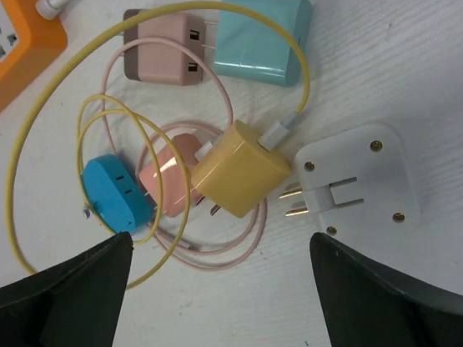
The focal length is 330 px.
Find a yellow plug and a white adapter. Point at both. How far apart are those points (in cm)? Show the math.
Yellow plug: at (238, 173), depth ≈ 18.4 cm
White adapter: at (356, 191), depth ≈ 17.7 cm
Offset in the image plane ≈ 6.5 cm
Depth offset = 18.4 - 17.7 = 0.7 cm
Distance = √(offset in the image plane² + depth offset²) = √(6.5² + 0.7²) = 6.5 cm
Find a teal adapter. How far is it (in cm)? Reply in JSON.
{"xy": [251, 52], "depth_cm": 16.9}
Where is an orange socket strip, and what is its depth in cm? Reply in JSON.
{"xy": [6, 45], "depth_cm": 24.4}
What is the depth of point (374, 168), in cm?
17.0
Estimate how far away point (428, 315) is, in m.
0.062
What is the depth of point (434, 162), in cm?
16.9
